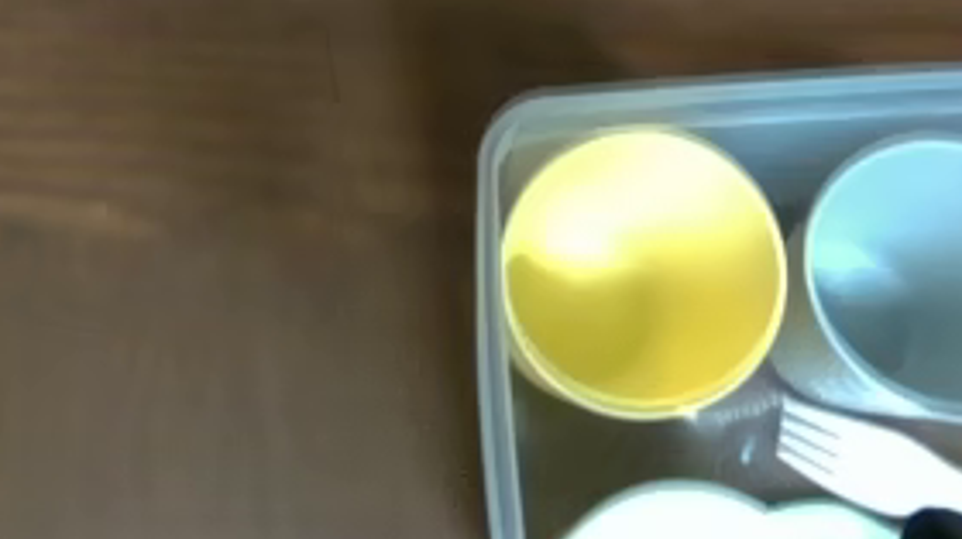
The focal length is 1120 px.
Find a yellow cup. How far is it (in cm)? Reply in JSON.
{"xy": [644, 245], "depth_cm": 35.2}
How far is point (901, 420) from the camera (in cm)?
37.2
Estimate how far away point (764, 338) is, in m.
0.29
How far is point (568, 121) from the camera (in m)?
0.30
